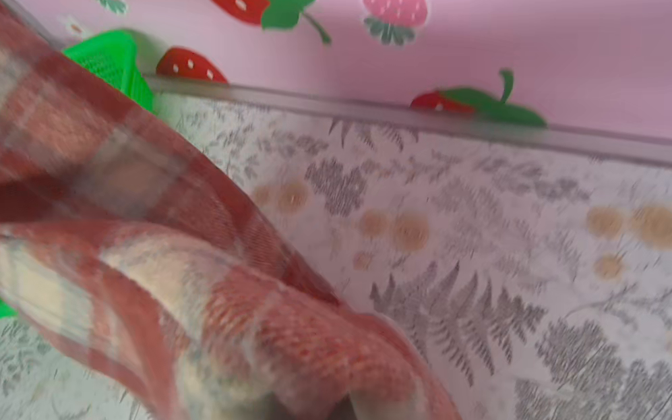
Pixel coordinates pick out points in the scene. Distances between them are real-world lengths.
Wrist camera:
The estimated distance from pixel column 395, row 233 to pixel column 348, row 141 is 12.7 centimeters.
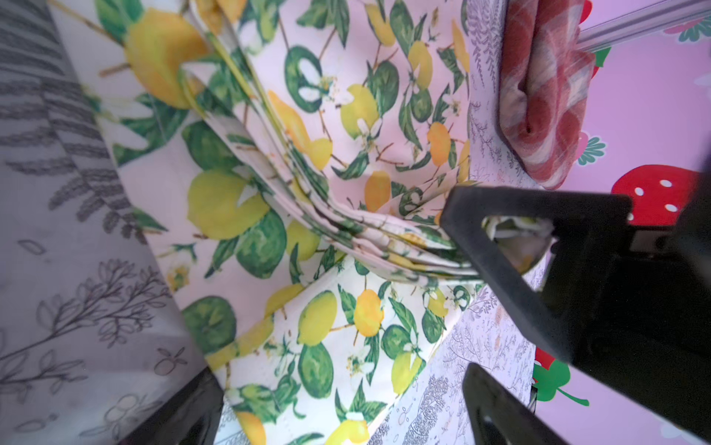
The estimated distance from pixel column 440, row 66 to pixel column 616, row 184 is 60.2 centimeters.
